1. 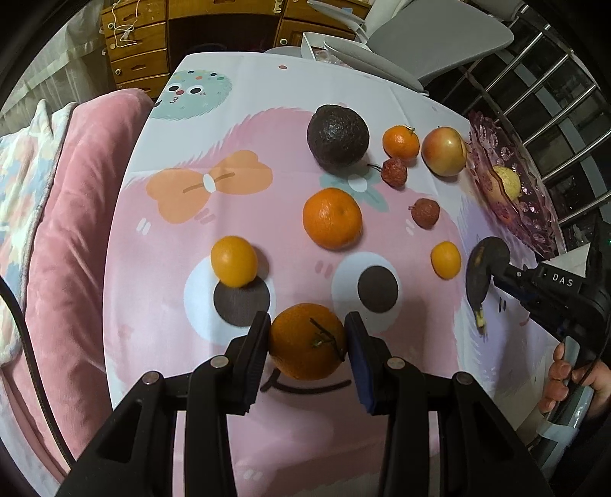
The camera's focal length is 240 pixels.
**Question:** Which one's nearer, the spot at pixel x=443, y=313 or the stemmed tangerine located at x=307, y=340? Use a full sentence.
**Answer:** Of the spot at pixel x=443, y=313 and the stemmed tangerine located at x=307, y=340, the lower depth value goes to the stemmed tangerine located at x=307, y=340.

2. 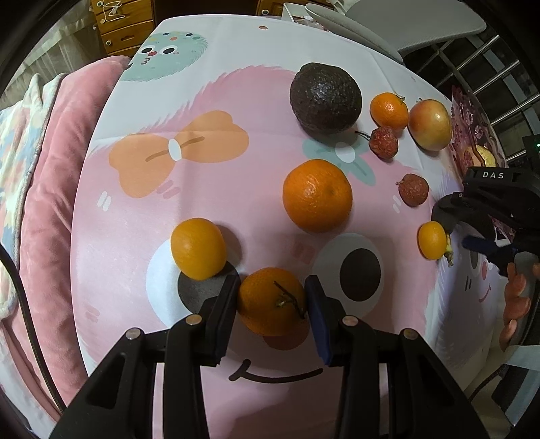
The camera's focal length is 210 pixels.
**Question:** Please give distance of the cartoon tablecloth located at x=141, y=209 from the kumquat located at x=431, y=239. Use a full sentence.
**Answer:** The direct distance between the cartoon tablecloth located at x=141, y=209 and the kumquat located at x=431, y=239 works out to 24.4 cm.

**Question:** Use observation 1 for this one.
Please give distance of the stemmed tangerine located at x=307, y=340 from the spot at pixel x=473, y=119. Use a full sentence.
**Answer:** Measured point to point, the stemmed tangerine located at x=307, y=340 and the spot at pixel x=473, y=119 are 38.8 cm apart.

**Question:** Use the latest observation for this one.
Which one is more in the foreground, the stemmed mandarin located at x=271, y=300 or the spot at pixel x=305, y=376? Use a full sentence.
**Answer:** Weighing the stemmed mandarin located at x=271, y=300 against the spot at pixel x=305, y=376 for camera distance, the nearer is the stemmed mandarin located at x=271, y=300.

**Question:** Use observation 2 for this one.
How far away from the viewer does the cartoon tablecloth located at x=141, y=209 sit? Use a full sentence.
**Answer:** The camera's distance to the cartoon tablecloth located at x=141, y=209 comes out to 12.4 cm.

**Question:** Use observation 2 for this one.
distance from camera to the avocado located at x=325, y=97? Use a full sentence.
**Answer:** The range from the camera to the avocado located at x=325, y=97 is 11.4 cm.

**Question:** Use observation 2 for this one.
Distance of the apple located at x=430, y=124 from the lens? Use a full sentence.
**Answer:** The apple located at x=430, y=124 lies at roughly 15.5 cm from the camera.

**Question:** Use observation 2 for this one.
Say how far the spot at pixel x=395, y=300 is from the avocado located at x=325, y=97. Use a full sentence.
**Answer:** The estimated distance from the avocado located at x=325, y=97 to the spot at pixel x=395, y=300 is 17.2 cm.

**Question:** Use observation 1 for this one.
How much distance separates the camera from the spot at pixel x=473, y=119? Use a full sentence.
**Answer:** The spot at pixel x=473, y=119 lies at roughly 24.3 cm from the camera.

